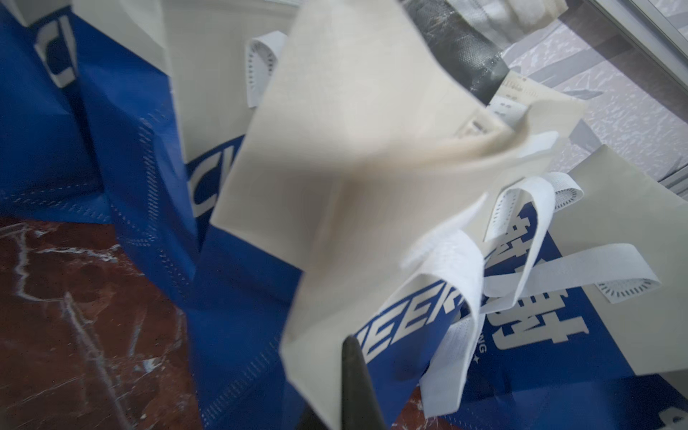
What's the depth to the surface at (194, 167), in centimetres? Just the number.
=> 11.3
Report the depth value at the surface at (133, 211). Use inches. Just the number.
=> 7.6
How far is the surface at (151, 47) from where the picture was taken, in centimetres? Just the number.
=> 12.6
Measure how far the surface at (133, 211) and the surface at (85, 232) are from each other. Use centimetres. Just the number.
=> 9.7
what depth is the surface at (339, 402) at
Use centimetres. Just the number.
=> 6.4
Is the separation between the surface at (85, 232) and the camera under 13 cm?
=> no
